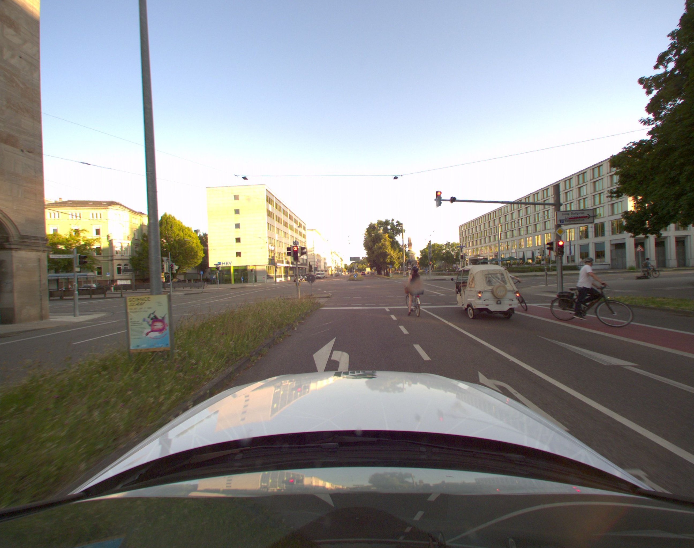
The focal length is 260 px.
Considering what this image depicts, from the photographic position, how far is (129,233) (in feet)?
179

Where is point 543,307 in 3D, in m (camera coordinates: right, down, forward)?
(7.88, 1.41, 10.65)

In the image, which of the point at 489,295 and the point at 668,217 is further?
the point at 668,217

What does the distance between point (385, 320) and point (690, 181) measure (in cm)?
1416

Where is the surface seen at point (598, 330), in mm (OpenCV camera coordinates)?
(6077, 1415, 6409)

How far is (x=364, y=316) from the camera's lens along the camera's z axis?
363 inches

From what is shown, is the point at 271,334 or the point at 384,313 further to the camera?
the point at 384,313

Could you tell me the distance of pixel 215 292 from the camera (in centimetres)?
2810

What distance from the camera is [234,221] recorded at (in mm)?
60363

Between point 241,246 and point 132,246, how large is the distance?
846 inches

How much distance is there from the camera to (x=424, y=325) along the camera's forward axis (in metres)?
7.37

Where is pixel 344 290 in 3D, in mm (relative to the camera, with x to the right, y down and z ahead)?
(-688, 1581, 23448)

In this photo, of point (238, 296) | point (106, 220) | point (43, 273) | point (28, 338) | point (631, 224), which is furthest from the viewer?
point (106, 220)

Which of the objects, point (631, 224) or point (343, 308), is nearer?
point (343, 308)

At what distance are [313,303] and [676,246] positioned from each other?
7502cm

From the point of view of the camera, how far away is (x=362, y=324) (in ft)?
25.3

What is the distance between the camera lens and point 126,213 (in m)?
53.6

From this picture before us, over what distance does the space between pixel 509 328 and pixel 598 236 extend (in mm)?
71250

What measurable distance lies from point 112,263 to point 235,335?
6407 centimetres

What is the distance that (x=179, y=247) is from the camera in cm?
5523

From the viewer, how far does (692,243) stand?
164ft

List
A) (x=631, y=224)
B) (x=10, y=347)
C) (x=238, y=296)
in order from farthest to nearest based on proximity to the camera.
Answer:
(x=238, y=296) > (x=631, y=224) > (x=10, y=347)

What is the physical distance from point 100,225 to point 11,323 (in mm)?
54089
